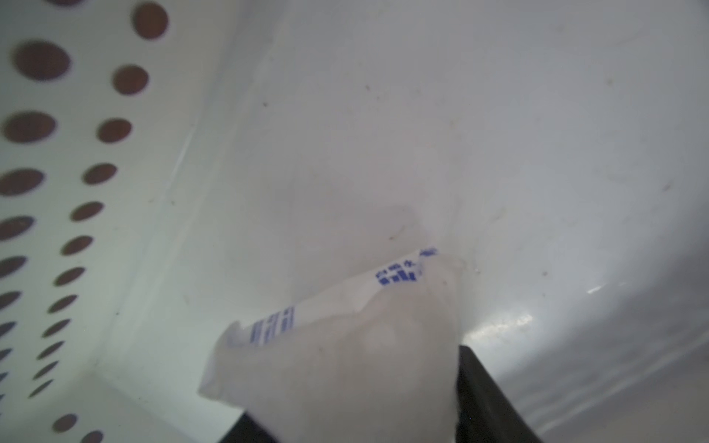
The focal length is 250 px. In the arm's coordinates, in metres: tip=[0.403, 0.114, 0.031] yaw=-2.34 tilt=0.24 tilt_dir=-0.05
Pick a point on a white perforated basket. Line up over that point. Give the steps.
White perforated basket: pixel (240, 150)
Spot straight below the gripper: (378, 342)
Error right in the picture ≈ -0.052 m
Error up in the picture ≈ 0.074 m
Picture right, in the arm's axes = (cos(yaw), sin(yaw)) = (cos(-2.34), sin(-2.34)) = (-0.696, -0.718)
Picture up, in the arm's axes = (-sin(yaw), cos(yaw)) = (0.718, -0.696)
Move = error right × picture right + error up × picture up = -0.052 × (-0.696, -0.718) + 0.074 × (0.718, -0.696) = (0.089, -0.014) m
Goal = tip + move = (0.403, 0.114) + (0.089, -0.014) = (0.492, 0.100) m
Distance to move = √(0.089² + (-0.014)²) = 0.090 m
Lined up before moving (within 0.02 m)? 0.090 ≥ 0.02, so no
